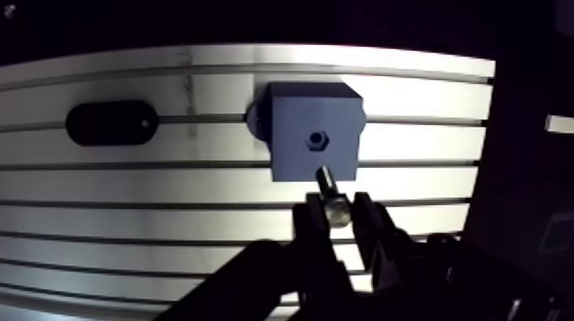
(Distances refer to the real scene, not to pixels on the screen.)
The straight-line distance between point (46, 219) and point (366, 170) is thirty-nine centimetres.
The range from the camera to point (539, 209) is one hundred sixty-five centimetres.
The distance separating point (281, 218) and point (297, 135) is roughly fourteen centimetres.
The distance between the camera and point (316, 220) comes out to fifteen centimetres.
Of point (366, 170) and point (297, 135), the one nearer the lens is point (297, 135).
The depth of point (46, 219) is forty centimetres.
The distance separating point (62, 176) and point (316, 220) is roughly thirty-five centimetres.
